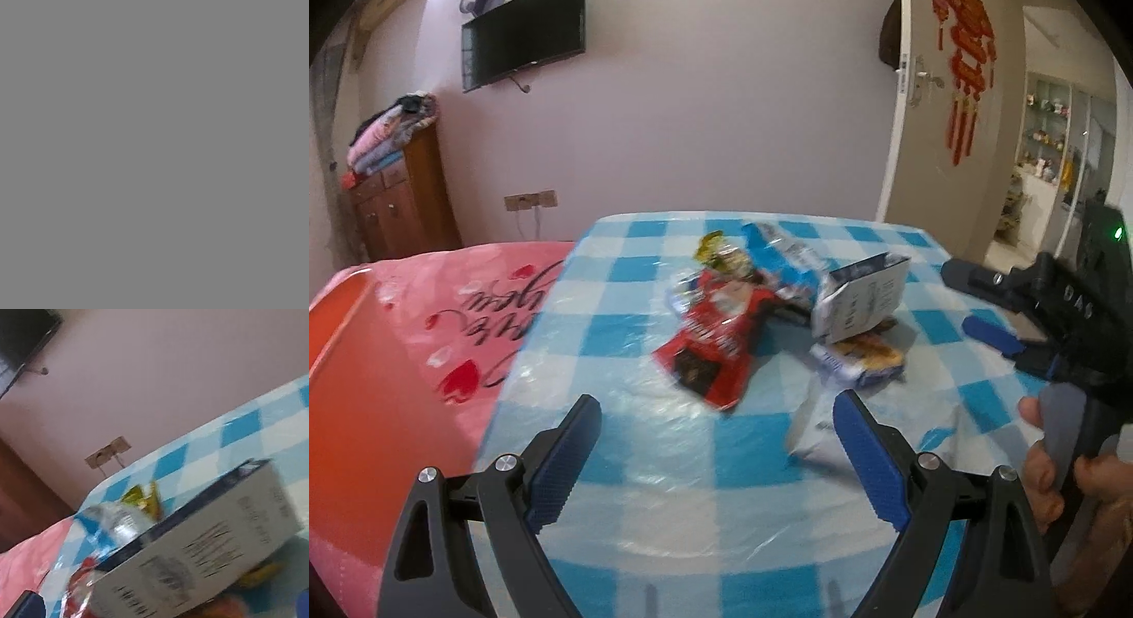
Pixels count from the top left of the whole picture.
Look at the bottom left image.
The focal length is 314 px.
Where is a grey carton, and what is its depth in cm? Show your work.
Location: (196, 571)
Edges: (168, 517), (220, 593)
Size in pixels = sqrt((220 - 168)**2 + (593 - 517)**2) = 92 px
True size ~ 5.8 cm
Depth = focal length * true size / size in pixels = 314 * 5.8 / 92 = 19.8 cm
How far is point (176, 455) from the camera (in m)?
0.436
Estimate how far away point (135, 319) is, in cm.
122.4
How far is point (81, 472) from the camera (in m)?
2.009
